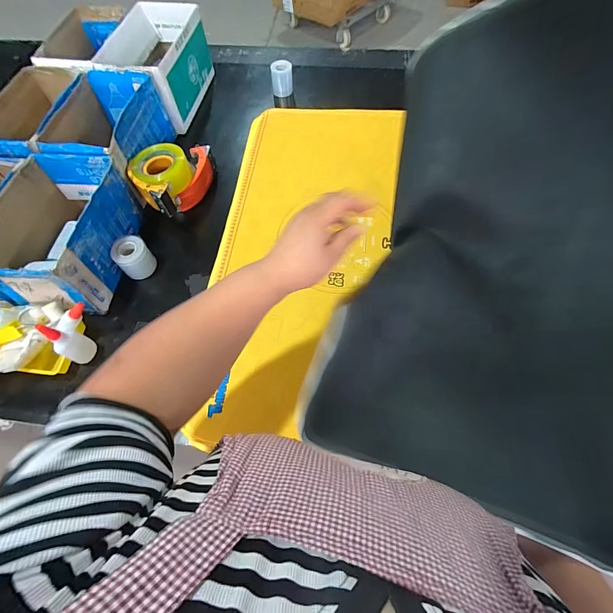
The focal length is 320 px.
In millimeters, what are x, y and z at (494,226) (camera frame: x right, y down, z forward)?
(322, -136, 569)

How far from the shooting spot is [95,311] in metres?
0.621

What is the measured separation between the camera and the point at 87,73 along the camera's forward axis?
76.0 cm

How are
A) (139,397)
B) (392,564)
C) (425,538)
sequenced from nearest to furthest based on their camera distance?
1. (392,564)
2. (425,538)
3. (139,397)

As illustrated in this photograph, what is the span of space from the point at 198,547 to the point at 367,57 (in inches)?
51.56

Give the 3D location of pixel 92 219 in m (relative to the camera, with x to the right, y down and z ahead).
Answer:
(-0.392, -0.157, 0.584)

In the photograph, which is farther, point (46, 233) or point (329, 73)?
point (329, 73)

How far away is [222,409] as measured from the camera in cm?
49.8

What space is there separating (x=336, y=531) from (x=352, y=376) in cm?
23.3

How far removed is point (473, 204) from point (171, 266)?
24.28 inches

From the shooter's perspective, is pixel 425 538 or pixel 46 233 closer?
pixel 425 538

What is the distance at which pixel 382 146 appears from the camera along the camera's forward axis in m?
0.724

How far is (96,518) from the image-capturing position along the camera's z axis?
192mm

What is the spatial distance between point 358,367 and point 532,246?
35.7 cm

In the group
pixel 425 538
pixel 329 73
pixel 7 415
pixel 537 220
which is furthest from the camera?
pixel 329 73

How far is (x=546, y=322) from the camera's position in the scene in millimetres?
511

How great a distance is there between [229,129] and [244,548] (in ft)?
3.401

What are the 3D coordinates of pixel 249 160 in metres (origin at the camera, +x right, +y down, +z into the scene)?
(-0.134, -0.333, 0.750)

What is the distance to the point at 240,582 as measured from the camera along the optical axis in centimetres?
16.8

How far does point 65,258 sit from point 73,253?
0.016 metres

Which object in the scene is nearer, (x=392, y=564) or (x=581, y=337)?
(x=392, y=564)

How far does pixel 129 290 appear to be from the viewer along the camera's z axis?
675 mm

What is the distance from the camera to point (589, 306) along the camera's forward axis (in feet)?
1.560
